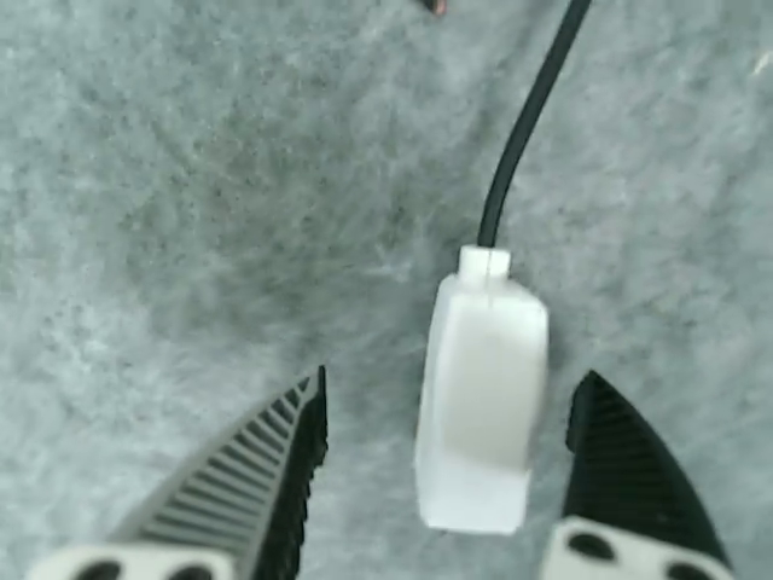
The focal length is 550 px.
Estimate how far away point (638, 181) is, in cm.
10.1
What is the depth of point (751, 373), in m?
0.118
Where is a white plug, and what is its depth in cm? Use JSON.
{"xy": [487, 349], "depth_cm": 10.4}
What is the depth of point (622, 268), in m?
0.109
